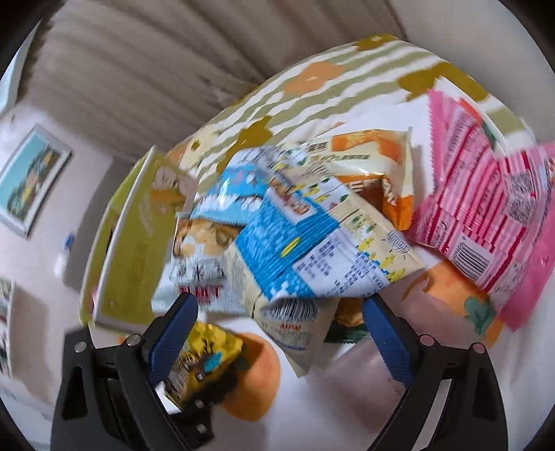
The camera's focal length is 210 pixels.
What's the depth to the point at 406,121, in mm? Approximately 180 mm.
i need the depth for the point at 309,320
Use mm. The depth is 108 mm.
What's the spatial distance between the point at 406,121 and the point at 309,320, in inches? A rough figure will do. That's roughly 9 in.
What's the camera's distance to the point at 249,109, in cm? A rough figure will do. Looks like 90 cm.
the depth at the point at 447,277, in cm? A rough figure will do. Roughly 11 cm from the viewpoint.
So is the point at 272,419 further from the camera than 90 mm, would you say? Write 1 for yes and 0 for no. 1
